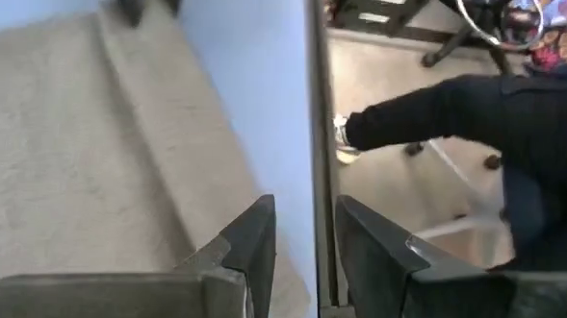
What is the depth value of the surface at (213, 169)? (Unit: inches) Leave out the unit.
7.7
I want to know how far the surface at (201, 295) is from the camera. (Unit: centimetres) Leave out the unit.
3.5
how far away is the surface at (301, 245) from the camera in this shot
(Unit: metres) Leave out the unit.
0.198
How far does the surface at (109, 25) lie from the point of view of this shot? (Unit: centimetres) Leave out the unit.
19.8
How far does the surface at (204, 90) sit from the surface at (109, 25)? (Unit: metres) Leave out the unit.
0.074
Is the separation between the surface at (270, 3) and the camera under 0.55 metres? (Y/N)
Y
